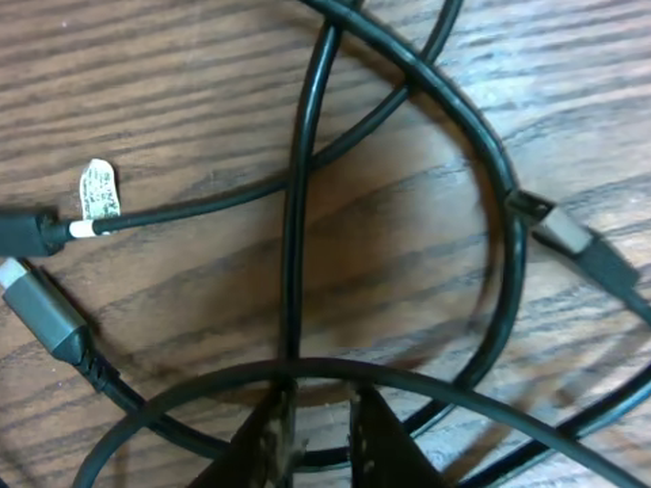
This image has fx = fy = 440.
[request] Report the depth value at the tagged plug seen at (15,232).
a: 51 millimeters b: 75 millimeters c: 110 millimeters
[reply] c
[request] How far away does the point at (57,209) sit from the point where this was shot?
a: 199 millimeters b: 115 millimeters c: 66 millimeters d: 346 millimeters
[reply] b
[request] Camera distance of the point at (375,84)?
a: 173 millimeters b: 100 millimeters
[reply] b
[request] Could you tell me how far apart the point at (125,80) and the tagged plug seen at (15,232) really are?
a: 8 millimeters b: 14 millimeters c: 26 millimeters d: 47 millimeters
[reply] d
[request] What depth would a depth sensor at the camera report for the point at (602,119)?
a: 46 millimeters b: 96 millimeters c: 22 millimeters
[reply] b
[request] The point at (551,351) and the point at (217,37): distance?
a: 229 millimeters b: 52 millimeters c: 25 millimeters d: 110 millimeters
[reply] d
[request] Along the viewing direction, how far away is the point at (194,86)?
a: 105 millimeters b: 182 millimeters
[reply] a
[request] depth of the point at (125,80)
a: 107 millimeters b: 51 millimeters
[reply] a
